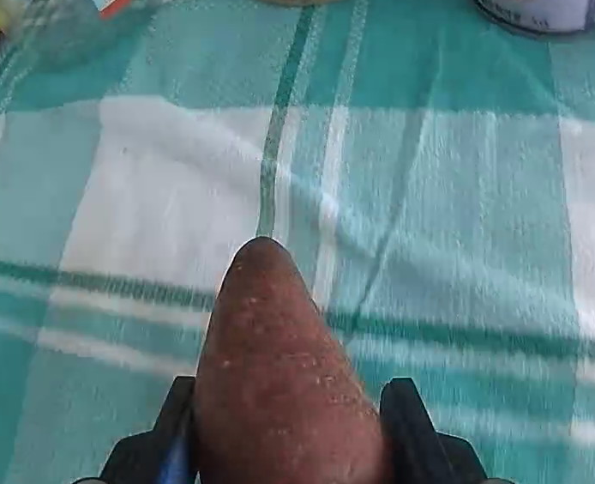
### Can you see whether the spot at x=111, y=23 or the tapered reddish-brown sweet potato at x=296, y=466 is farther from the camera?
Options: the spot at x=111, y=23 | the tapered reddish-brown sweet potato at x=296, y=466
the spot at x=111, y=23

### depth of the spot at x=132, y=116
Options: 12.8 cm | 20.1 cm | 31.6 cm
20.1 cm

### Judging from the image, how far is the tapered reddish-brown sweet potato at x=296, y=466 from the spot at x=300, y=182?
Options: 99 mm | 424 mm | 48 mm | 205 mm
99 mm

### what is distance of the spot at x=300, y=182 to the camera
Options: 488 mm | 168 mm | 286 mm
168 mm

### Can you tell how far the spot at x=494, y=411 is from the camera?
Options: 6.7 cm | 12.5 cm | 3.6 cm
12.5 cm

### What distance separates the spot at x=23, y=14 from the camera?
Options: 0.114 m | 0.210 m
0.210 m

